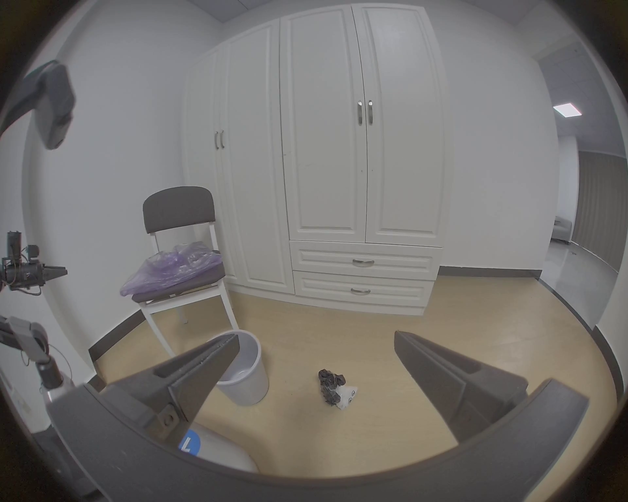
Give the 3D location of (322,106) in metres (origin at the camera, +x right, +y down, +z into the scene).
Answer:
(0.041, -0.659, 0.621)

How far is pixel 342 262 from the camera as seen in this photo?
881 millimetres

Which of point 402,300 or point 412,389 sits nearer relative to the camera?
point 412,389

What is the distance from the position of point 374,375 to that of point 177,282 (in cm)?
85.9

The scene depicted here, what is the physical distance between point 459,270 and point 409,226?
1.016m

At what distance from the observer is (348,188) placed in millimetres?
740

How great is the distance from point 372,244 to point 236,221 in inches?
31.15

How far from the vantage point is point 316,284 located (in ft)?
3.232

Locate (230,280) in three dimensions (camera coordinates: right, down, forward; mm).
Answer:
(-634, 221, 1192)

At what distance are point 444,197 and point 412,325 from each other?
0.693m

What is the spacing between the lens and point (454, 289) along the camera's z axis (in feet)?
3.529

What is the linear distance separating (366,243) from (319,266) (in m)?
0.285

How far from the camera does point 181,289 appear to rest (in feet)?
1.677

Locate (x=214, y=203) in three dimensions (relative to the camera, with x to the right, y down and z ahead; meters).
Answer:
(-0.634, -0.307, 0.967)

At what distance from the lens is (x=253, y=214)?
0.920 metres

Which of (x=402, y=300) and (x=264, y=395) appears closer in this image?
(x=264, y=395)

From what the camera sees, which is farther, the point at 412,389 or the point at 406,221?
the point at 406,221

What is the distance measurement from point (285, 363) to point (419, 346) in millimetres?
789

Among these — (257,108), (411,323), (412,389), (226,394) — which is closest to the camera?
(226,394)

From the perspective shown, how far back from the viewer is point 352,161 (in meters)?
0.690

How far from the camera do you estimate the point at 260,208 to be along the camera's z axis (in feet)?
2.937

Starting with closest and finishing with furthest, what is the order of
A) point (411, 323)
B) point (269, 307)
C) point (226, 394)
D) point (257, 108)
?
1. point (226, 394)
2. point (257, 108)
3. point (411, 323)
4. point (269, 307)

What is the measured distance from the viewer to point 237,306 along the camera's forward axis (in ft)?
3.520
